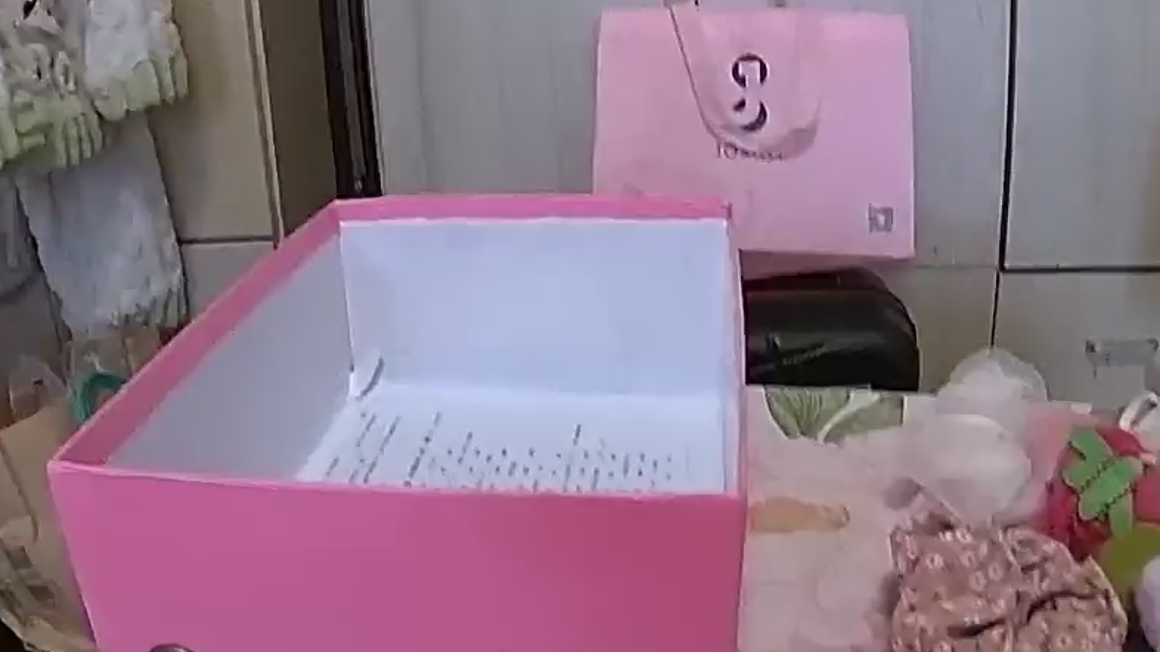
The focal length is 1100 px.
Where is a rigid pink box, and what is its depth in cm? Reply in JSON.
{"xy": [521, 576], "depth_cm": 28.6}
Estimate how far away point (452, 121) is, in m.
1.15
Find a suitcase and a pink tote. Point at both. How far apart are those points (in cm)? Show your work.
Suitcase: at (816, 329), depth ≈ 104.0 cm
Pink tote: at (775, 109), depth ≈ 104.0 cm
Offset in the image plane ≈ 22.0 cm
Depth offset = 104.0 - 104.0 = 0.0 cm
Straight-line distance = √(offset in the image plane² + depth offset²) = √(22.0² + 0.0²) = 22.0 cm
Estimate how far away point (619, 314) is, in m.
0.55
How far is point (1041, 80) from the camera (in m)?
1.12
